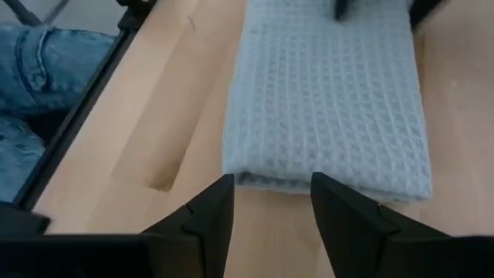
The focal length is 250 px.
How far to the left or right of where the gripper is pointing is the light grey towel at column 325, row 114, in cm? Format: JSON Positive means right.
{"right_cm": 3.5}
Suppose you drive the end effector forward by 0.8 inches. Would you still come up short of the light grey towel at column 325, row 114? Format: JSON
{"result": true}
